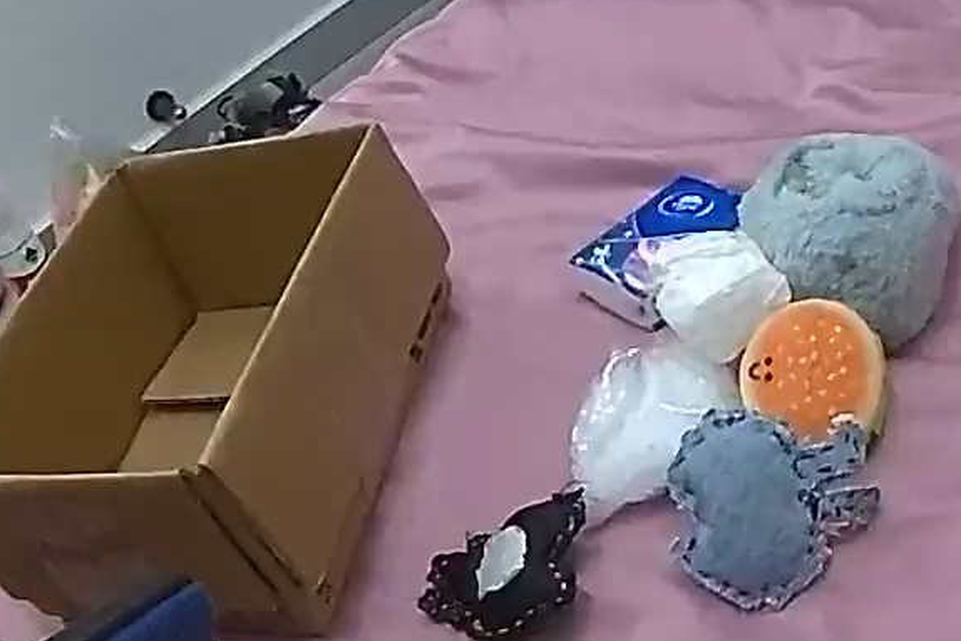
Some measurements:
which way should the fluffy grey ball move sideways to be horizontally centered in the image? one word please. Answer: left
Does the fluffy grey ball measure more than 40 millimetres in width? Answer: Yes.
